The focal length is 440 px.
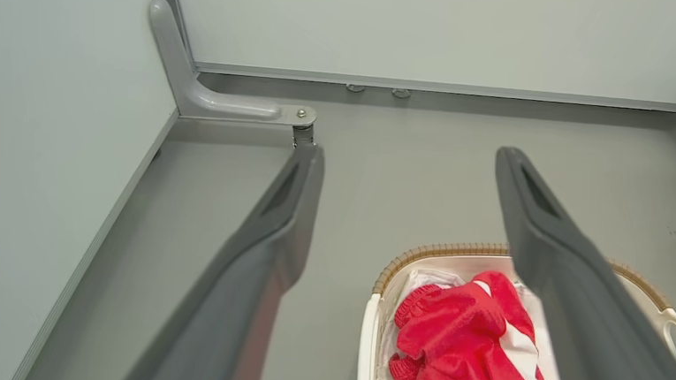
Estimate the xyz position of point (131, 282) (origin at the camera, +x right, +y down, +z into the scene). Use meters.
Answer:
(-0.257, 0.114, 0.596)

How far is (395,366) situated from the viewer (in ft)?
1.377

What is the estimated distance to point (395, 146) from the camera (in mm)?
756

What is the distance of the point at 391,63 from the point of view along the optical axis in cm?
73.4

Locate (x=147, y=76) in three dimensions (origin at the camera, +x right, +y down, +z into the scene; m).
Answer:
(-0.249, -0.150, 0.589)

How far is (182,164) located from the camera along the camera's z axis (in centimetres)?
72.8

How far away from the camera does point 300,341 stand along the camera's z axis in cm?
54.0

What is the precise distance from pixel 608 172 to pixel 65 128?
793mm

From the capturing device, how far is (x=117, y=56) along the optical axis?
518 millimetres

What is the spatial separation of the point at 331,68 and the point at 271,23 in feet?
0.413

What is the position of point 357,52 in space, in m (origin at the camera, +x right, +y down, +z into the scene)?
(0.033, -0.236, 0.725)

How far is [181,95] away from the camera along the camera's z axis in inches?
26.01

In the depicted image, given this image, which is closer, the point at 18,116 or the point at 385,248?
the point at 18,116

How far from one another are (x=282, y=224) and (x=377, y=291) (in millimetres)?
341

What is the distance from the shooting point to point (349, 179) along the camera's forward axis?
2.316 feet

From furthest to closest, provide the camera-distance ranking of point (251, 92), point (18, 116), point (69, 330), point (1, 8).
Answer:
point (251, 92) > point (69, 330) > point (18, 116) > point (1, 8)

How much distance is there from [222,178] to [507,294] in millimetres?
462

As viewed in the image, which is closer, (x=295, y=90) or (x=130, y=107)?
(x=130, y=107)

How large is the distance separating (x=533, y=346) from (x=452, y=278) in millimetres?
100

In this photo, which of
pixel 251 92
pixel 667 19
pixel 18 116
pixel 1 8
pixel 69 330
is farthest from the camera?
pixel 251 92

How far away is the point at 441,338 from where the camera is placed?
38.5 cm

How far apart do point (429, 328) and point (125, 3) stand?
19.39 inches
